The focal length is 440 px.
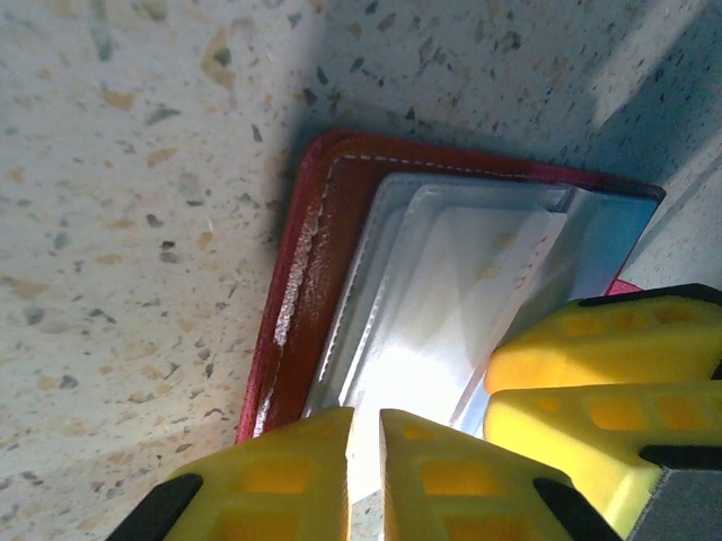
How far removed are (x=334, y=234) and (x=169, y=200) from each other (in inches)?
0.92

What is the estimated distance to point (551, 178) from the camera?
0.102 m

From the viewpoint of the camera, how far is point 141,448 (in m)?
0.075

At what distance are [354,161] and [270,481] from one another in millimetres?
53

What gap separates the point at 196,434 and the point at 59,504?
23 millimetres

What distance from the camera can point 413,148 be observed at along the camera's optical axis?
6.9 centimetres

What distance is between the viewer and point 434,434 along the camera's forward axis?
0.076 metres

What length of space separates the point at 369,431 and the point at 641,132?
120mm

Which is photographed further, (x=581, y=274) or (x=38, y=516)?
(x=581, y=274)

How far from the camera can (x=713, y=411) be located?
89 millimetres

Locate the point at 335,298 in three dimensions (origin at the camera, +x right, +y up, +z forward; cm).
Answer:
(-0.4, -0.5, 7.4)

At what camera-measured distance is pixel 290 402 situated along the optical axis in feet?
0.268

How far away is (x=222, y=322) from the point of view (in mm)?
71

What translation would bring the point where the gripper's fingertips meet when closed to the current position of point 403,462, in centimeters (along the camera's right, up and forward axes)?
(0.5, 0.5, -2.6)

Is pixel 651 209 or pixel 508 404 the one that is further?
pixel 651 209

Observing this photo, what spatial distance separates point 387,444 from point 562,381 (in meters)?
0.075

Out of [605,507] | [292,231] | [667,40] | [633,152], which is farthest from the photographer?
[633,152]

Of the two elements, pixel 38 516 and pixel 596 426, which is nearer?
pixel 38 516

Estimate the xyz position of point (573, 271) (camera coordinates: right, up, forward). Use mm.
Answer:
(66, 0, 135)

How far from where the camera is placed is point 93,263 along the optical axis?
5.4 cm

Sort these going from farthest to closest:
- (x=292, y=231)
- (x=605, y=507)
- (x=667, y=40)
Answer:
(x=667, y=40) → (x=605, y=507) → (x=292, y=231)

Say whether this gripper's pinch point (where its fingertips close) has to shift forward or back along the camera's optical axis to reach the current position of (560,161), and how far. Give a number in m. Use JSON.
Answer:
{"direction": "forward", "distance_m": 0.018}

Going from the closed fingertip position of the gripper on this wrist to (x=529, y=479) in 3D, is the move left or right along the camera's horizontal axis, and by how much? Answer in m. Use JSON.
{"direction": "right", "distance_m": 0.023}

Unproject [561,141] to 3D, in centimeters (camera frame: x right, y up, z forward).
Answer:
(4.9, 3.1, 10.6)

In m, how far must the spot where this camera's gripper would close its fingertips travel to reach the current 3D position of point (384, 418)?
0.013

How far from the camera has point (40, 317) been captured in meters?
0.053

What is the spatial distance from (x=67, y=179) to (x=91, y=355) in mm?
26
